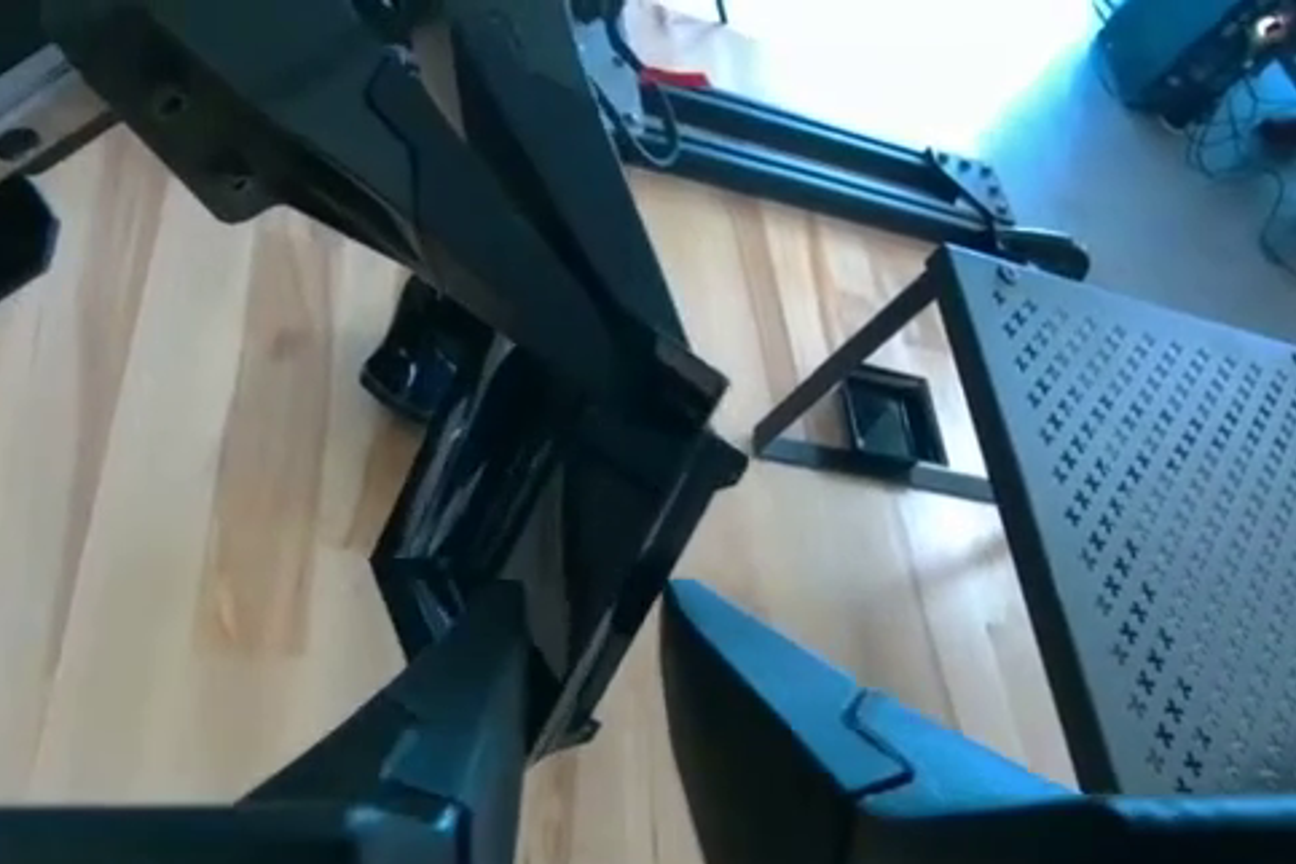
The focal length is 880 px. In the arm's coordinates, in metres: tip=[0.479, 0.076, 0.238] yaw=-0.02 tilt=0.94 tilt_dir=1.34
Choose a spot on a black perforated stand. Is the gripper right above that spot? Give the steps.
Black perforated stand: pixel (1181, 438)
Spot straight below the gripper: (597, 646)
Offset right in the image: about 0.283 m
Offset up in the image: about 0.150 m
Image right, in the arm's axes = (cos(yaw), sin(yaw)) = (cos(-0.02), sin(-0.02)) = (1.000, -0.020)
Image up, in the arm's axes = (-sin(yaw), cos(yaw)) = (0.020, 1.000)
Move = offset right * image right + offset up * image up = 0.283 * (1.000, -0.020) + 0.150 * (0.020, 1.000) = (0.286, 0.144) m
Goal = tip + move = (0.479, 0.076) + (0.286, 0.144) = (0.765, 0.220) m
Distance to move = sqrt(0.286^2 + 0.144^2) = 0.320 m
Lined up (within 0.02 m)? 0.320 >= 0.02, so no
